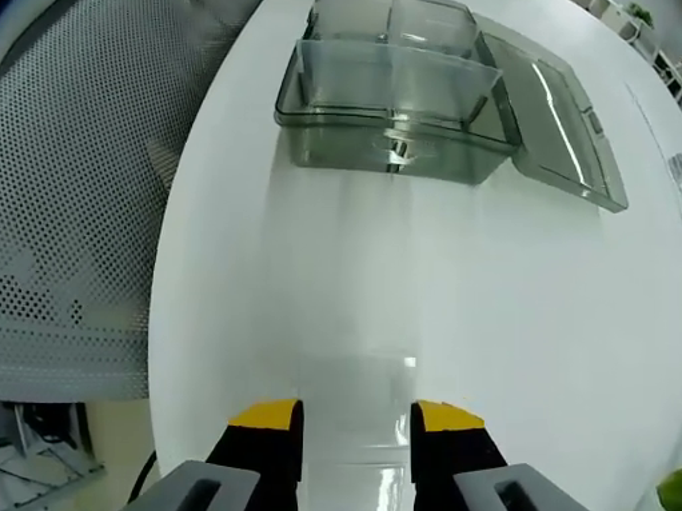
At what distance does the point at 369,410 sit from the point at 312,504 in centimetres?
7.0

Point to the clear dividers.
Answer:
(358, 386)

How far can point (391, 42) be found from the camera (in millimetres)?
187

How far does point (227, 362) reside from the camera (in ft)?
0.43

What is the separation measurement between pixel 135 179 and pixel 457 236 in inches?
8.11

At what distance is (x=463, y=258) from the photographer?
144mm

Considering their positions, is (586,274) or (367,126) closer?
(367,126)

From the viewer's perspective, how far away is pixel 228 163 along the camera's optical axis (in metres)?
0.16

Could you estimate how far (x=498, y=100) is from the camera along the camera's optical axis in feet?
0.42

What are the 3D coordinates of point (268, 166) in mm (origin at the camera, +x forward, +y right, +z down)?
(157, -43, -53)

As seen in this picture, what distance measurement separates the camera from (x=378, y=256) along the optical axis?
144 mm

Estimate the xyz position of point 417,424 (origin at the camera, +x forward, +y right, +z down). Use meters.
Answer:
(0.083, 0.026, 0.059)

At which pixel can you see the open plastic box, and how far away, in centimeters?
[390, 98], 15.8 centimeters

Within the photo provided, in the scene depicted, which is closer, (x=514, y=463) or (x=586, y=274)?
(x=514, y=463)

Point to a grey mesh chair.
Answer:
(51, 218)

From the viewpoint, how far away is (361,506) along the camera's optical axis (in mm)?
109

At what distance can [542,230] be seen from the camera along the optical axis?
0.15m

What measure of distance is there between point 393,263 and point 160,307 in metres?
0.13

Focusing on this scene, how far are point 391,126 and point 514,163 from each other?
70mm

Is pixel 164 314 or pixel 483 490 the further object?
pixel 164 314
